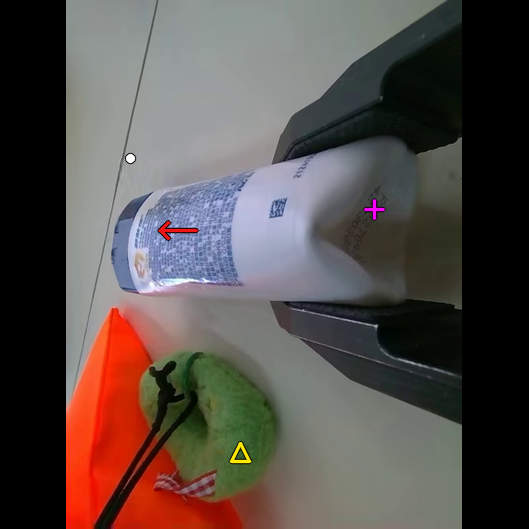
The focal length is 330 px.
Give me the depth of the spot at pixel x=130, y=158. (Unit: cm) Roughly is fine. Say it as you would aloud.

twenty-one centimetres

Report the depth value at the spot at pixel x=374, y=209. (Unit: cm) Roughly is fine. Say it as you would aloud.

seven centimetres

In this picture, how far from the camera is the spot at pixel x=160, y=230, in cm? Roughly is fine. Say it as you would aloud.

eleven centimetres

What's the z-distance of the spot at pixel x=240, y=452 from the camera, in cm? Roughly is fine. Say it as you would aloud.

twelve centimetres

